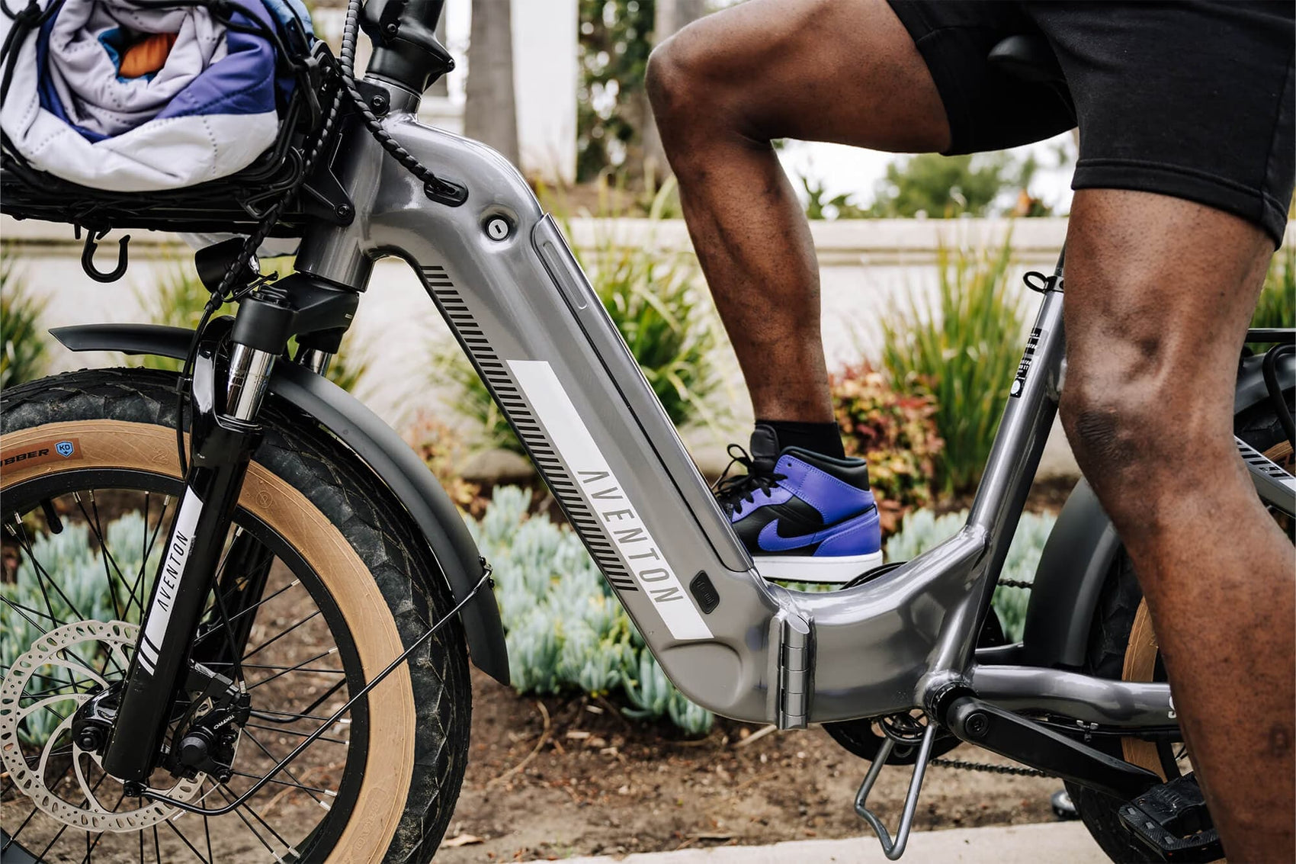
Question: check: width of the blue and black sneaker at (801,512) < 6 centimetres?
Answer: No.

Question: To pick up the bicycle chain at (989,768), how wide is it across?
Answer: About 0.9 centimetres.

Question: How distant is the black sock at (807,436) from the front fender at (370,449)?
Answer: About 34.2 centimetres.

